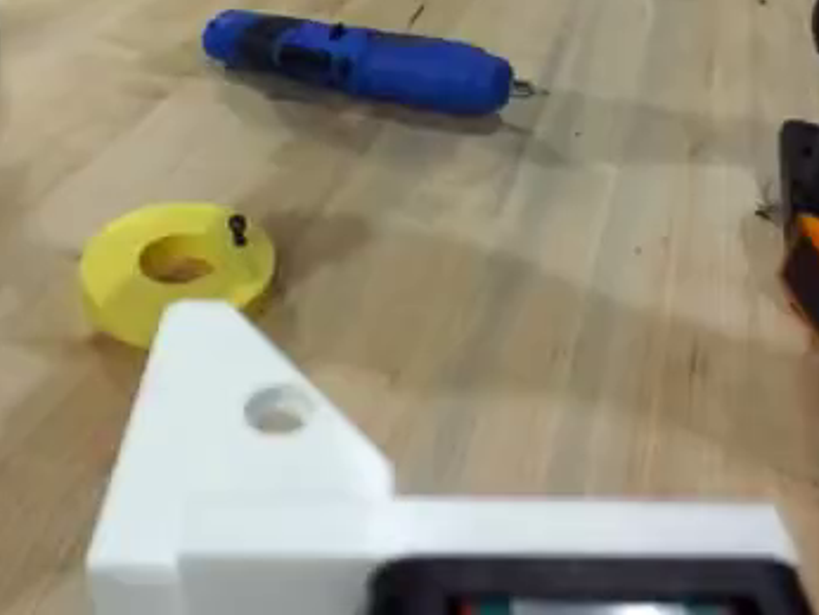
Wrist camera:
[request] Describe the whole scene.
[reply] A pale wooden work surface holds a blue powered screwdriver and a yellow ring with a small dark screw on it. A white part with a round hole fills the lower foreground, next to a black-framed item at the bottom edge. A black and orange object is partly visible at the right edge.
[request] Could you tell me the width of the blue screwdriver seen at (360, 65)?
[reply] Around 4.4 centimeters
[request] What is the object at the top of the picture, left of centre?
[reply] It is a blue screwdriver that looks like a powered one.
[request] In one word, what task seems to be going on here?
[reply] Assembly
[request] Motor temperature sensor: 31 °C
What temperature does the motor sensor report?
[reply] 31 °C
